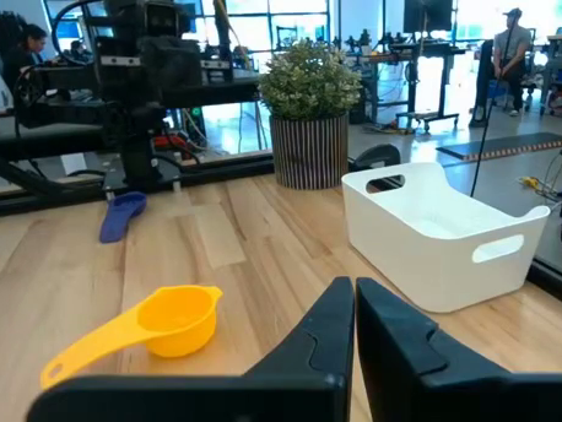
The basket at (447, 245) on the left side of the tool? No
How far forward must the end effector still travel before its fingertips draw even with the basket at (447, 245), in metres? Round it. About 0.21 metres along the axis.
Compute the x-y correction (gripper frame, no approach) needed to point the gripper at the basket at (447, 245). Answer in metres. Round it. Move the gripper 0.10 metres right and 0.08 metres down.
